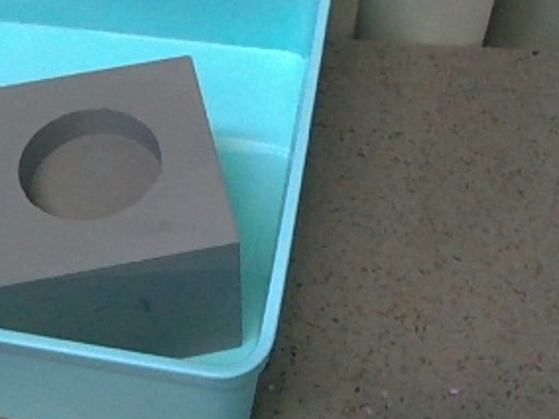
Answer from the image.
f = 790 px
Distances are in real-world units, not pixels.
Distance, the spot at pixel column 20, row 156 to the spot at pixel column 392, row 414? around 6.7 inches
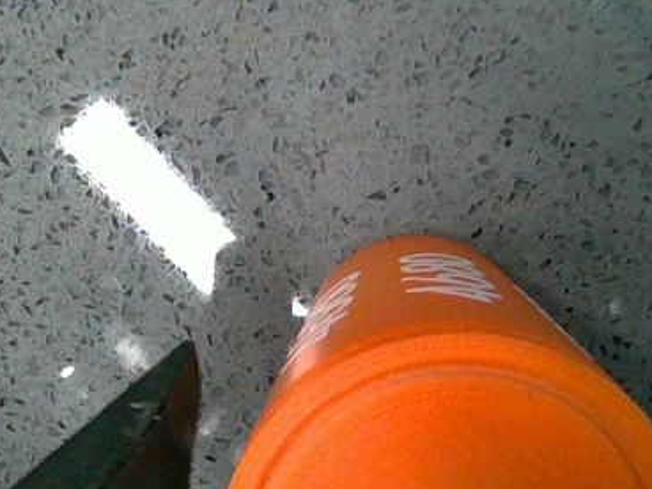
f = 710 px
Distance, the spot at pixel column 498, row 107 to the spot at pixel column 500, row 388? around 3.3 inches
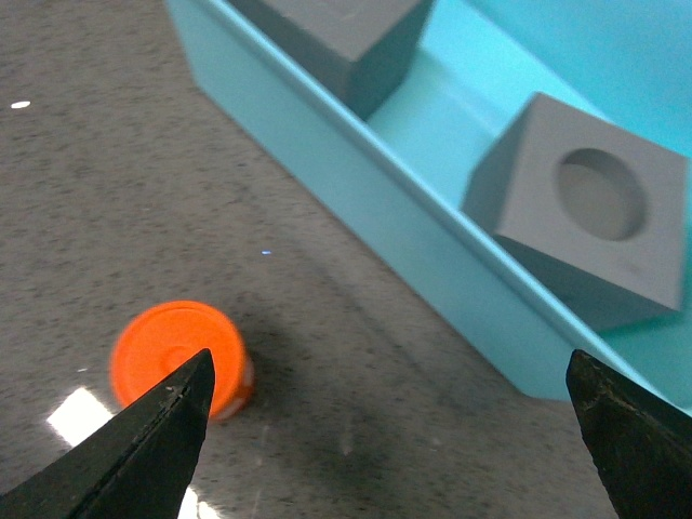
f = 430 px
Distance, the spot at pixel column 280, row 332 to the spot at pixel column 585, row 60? around 11.5 inches
